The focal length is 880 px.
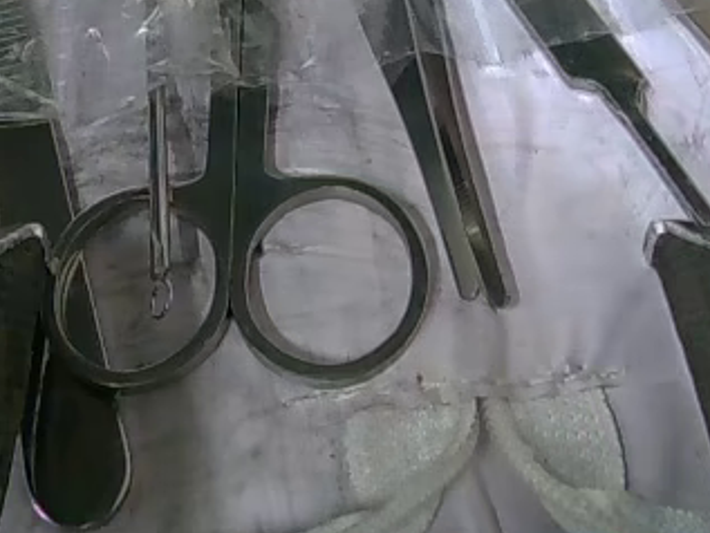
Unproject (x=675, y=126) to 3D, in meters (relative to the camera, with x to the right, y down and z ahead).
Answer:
(0.040, -0.018, 0.115)

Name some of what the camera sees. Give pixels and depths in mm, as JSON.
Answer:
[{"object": "instruments", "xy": [251, 115], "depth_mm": 114}]

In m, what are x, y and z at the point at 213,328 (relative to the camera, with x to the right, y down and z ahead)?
(-0.016, 0.007, 0.101)

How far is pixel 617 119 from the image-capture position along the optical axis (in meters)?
0.115

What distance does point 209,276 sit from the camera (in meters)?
0.105

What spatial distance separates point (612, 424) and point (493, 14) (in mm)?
58

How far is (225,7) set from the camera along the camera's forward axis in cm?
12.2

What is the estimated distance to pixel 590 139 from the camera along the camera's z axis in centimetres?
11.3

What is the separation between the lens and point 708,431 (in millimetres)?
92

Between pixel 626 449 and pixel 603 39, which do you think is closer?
pixel 626 449

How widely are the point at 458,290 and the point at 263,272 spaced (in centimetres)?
2.3

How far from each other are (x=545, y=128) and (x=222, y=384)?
52 mm

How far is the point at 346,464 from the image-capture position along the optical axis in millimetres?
94

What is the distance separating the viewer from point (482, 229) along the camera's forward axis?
10.8 cm

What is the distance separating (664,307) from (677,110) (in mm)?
29

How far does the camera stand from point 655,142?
0.372 feet
